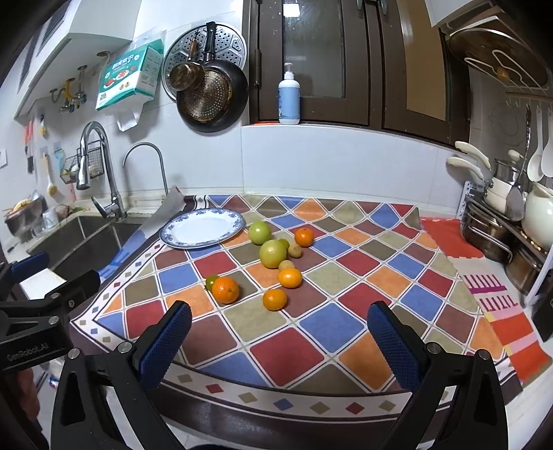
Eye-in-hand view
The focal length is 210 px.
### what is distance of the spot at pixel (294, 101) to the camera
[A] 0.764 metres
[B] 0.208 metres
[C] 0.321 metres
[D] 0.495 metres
D

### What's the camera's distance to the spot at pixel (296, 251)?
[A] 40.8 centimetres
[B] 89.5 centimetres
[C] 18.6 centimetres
A

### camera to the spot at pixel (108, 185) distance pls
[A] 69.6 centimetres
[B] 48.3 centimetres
A

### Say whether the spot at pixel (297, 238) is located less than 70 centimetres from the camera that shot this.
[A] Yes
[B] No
A

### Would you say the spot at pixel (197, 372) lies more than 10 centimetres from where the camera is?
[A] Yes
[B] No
A

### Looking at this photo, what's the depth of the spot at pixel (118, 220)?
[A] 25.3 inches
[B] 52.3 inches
A

